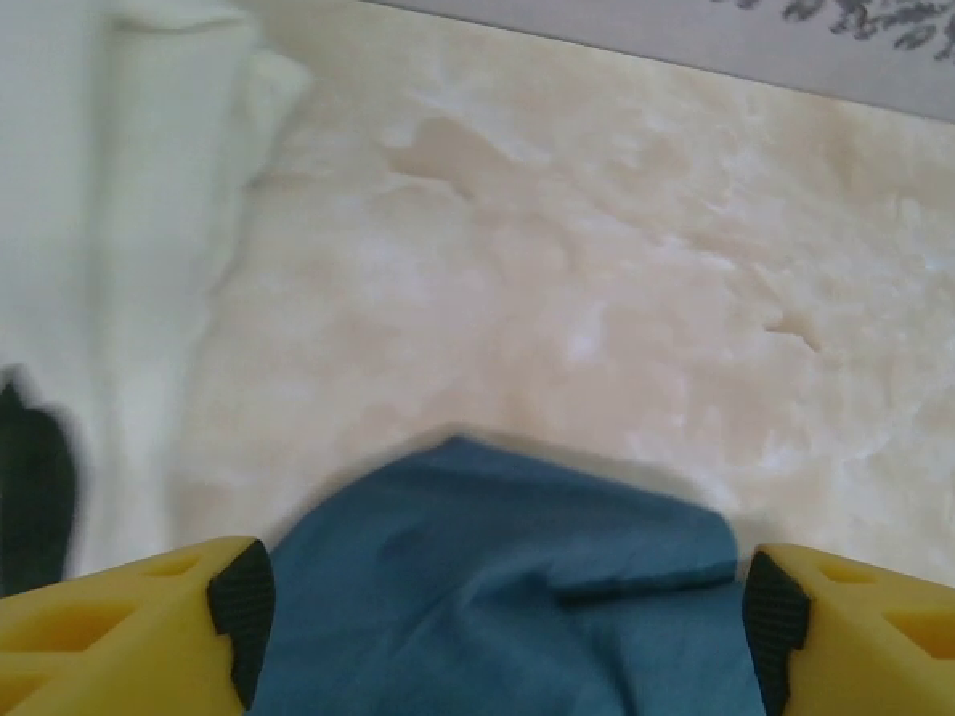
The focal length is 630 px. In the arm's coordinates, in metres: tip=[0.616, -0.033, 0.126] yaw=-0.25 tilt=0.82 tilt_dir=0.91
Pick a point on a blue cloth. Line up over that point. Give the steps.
Blue cloth: pixel (479, 581)
Where the gripper would land: (375, 547)
Gap right in the image ≈ 0.027 m
Gap up in the image ≈ -0.009 m
Image right, in the arm's axes = (cos(yaw), sin(yaw)) = (cos(-0.25), sin(-0.25)) = (0.969, -0.247)
Image up, in the arm's axes = (-sin(yaw), cos(yaw)) = (0.247, 0.969)
Move = gap right · image right + gap up · image up = 0.027 · (0.969, -0.247) + (-0.009) · (0.247, 0.969) = (0.024, -0.015) m
New position = tip + move = (0.616, -0.033) + (0.024, -0.015) = (0.640, -0.048) m
Distance to move = √(0.024² + (-0.015)²) = 0.028 m
Lined up already (within 0.02 m)? 0.028 ≥ 0.02, so no
